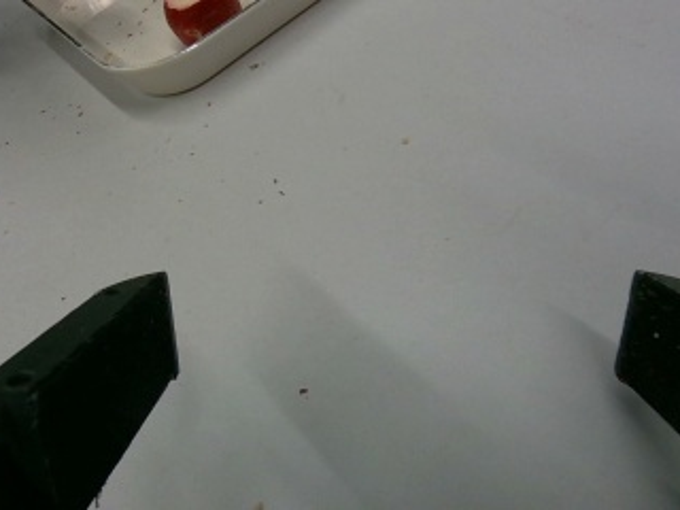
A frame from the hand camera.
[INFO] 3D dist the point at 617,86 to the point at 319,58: 10.6 centimetres
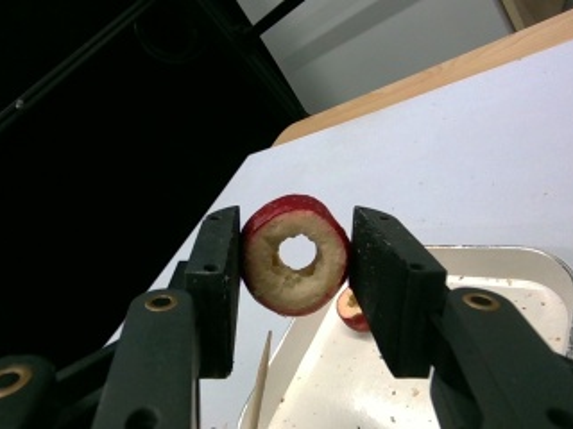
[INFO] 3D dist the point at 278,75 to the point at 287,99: 9.4 centimetres
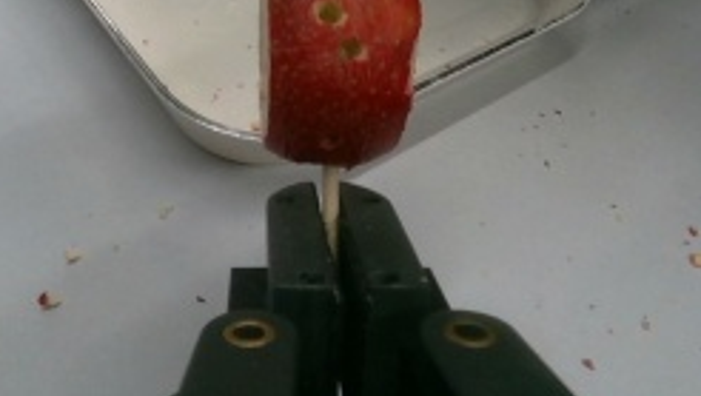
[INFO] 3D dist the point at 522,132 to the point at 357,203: 10.6 centimetres
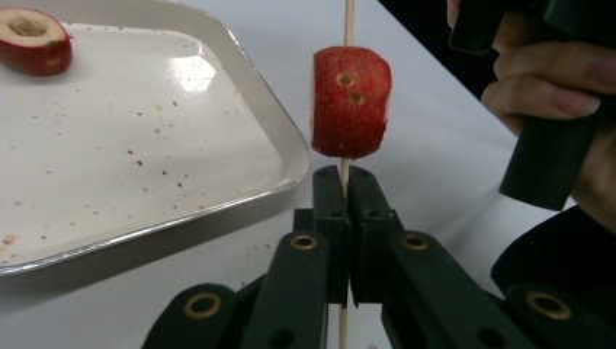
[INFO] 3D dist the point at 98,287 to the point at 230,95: 12.6 centimetres
